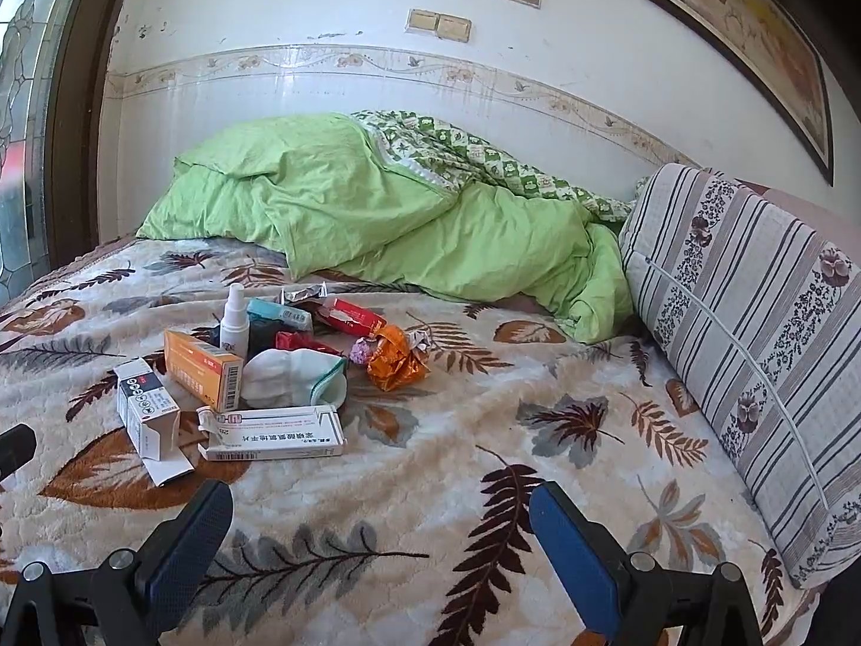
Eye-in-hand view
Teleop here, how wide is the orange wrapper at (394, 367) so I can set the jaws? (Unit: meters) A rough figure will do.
The orange wrapper at (394, 367): about 0.05m.
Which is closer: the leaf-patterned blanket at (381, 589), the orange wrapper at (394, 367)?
The leaf-patterned blanket is closer.
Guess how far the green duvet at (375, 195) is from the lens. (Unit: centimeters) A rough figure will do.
Roughly 62cm from the viewpoint.
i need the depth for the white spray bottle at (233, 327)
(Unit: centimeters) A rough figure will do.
The camera is 33cm from the white spray bottle at (233, 327).
